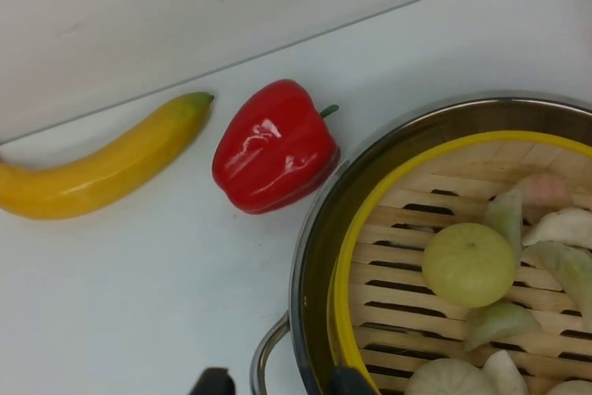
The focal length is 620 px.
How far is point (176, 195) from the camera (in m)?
0.48
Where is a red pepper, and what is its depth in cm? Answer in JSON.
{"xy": [277, 156], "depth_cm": 41.7}
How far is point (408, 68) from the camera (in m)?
0.51
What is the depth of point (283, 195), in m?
0.43
